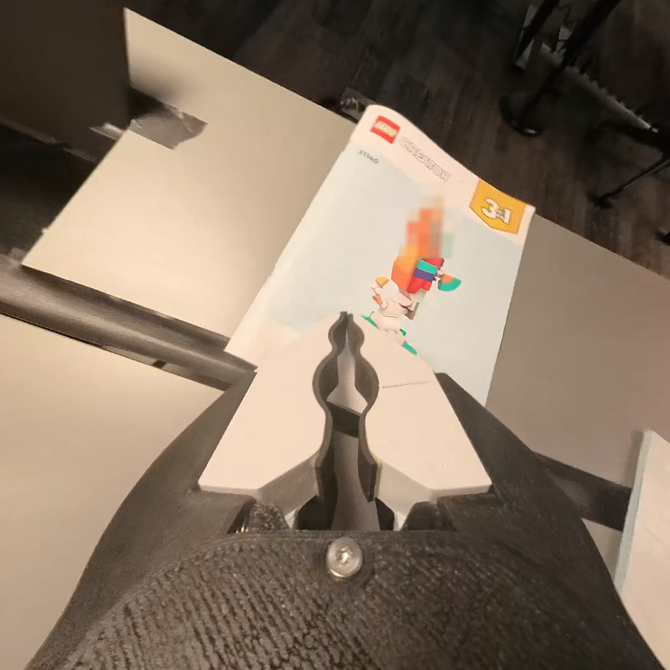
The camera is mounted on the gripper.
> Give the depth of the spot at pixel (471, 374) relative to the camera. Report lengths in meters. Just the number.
0.161
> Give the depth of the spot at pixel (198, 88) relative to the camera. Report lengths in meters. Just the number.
0.178
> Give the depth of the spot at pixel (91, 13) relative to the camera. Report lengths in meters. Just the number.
0.139
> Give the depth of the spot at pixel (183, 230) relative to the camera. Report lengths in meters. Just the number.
0.152
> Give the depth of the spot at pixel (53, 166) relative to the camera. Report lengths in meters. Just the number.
0.156
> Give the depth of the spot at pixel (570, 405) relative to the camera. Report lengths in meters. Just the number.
0.168
